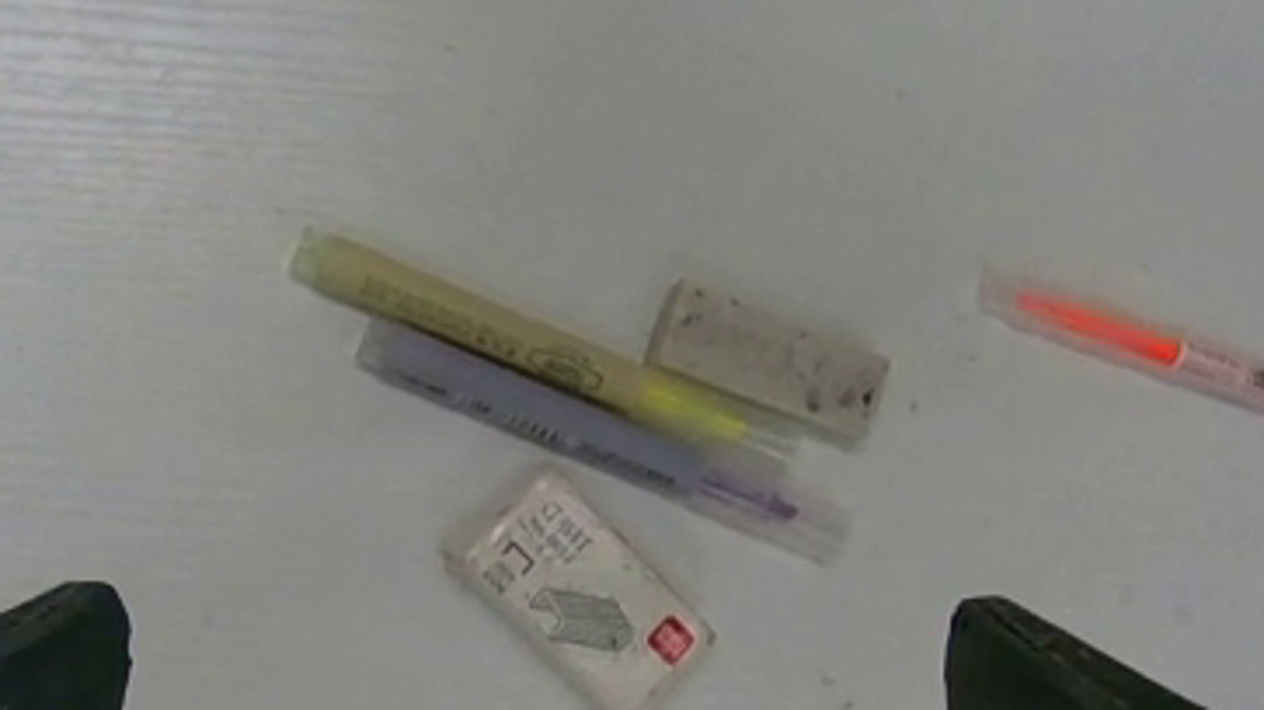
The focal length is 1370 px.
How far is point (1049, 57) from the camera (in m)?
0.335
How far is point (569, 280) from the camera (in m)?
0.304
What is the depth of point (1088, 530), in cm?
33.9
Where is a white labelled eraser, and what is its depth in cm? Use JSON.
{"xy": [541, 555], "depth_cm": 28.9}
